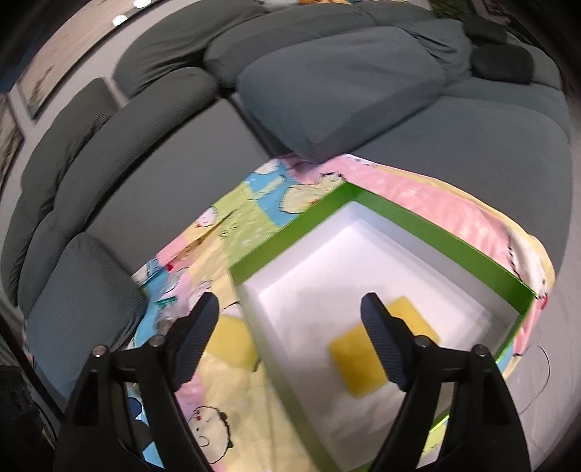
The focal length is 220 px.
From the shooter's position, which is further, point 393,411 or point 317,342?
point 317,342

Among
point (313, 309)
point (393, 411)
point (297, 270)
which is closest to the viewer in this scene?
point (393, 411)

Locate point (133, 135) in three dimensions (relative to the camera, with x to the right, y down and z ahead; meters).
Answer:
(-0.453, -0.288, 0.463)

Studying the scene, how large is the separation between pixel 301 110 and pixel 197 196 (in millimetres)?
382

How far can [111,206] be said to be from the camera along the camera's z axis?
0.53m

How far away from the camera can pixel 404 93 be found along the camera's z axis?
1.581 ft

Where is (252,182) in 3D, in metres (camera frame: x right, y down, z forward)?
(-0.117, -0.158, 0.620)

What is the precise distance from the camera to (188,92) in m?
0.48

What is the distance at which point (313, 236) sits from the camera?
31.1cm

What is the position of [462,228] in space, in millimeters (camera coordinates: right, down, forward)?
(227, -12, 234)

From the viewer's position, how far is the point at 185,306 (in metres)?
0.42

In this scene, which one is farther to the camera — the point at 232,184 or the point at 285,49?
the point at 232,184

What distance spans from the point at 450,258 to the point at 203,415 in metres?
0.36

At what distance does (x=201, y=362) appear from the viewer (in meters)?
0.29

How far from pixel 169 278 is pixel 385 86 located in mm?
831

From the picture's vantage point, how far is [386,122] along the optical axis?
0.50 m

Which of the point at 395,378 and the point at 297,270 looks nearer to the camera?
the point at 395,378

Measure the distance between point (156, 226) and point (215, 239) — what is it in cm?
23.0

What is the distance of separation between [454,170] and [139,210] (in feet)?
2.63

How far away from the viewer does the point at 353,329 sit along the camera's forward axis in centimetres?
19.4

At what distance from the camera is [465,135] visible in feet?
1.16

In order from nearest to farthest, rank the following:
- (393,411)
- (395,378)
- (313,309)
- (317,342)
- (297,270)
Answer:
1. (395,378)
2. (393,411)
3. (317,342)
4. (313,309)
5. (297,270)

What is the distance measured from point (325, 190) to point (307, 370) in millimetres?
360
